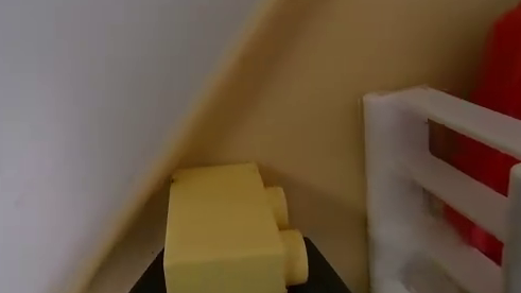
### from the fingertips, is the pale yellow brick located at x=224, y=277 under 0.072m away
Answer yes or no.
yes

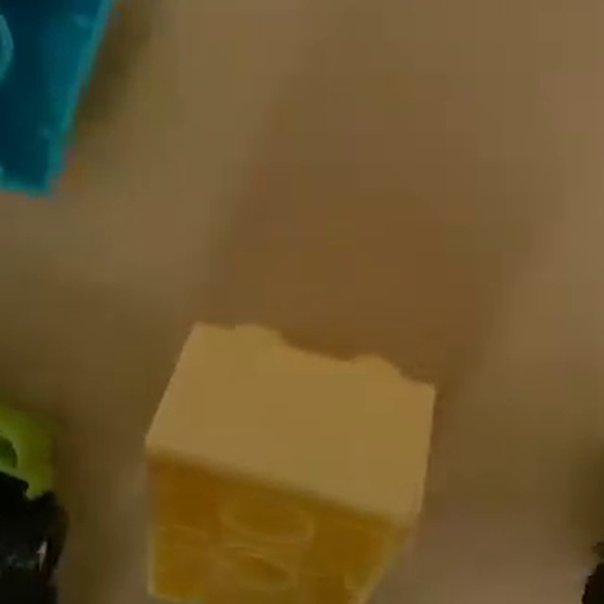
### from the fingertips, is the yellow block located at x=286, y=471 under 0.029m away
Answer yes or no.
yes

